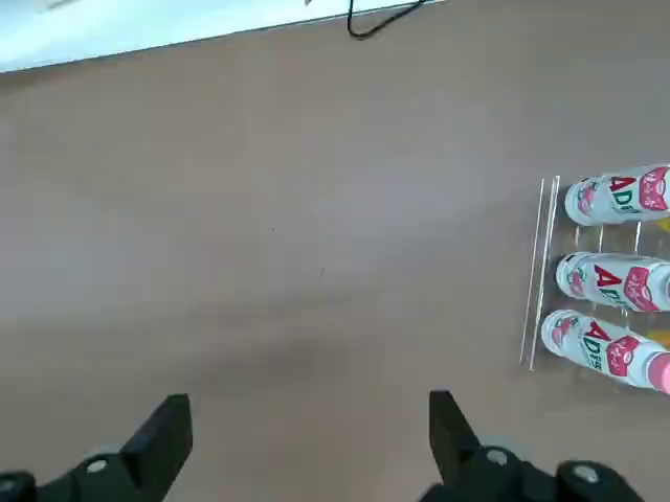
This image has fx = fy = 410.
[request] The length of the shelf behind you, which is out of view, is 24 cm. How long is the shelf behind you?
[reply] The shelf behind me is 24 cm long.
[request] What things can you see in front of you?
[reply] Bottles, a clear tray, a dark cable
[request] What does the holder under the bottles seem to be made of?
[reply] Clear plastic
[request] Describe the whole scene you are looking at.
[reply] Three white bottles with red, green and pink labels lie on their sides in a clear tray at the right edge. Most of the view is a plain brownish-grey surface, with a pale bright area and a dark cable at the top. Two black gripper fingers show at the bottom.
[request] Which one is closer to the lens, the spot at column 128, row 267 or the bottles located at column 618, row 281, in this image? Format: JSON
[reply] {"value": "bottles located at column 618, row 281"}
